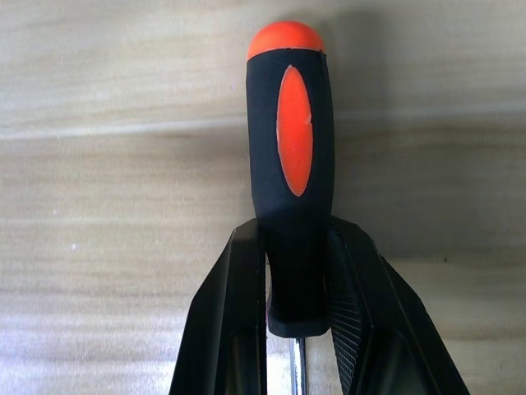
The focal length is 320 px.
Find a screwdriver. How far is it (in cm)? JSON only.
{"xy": [289, 156], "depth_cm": 8.5}
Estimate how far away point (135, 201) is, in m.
0.117
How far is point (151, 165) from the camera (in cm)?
11.7
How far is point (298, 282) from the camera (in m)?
0.088
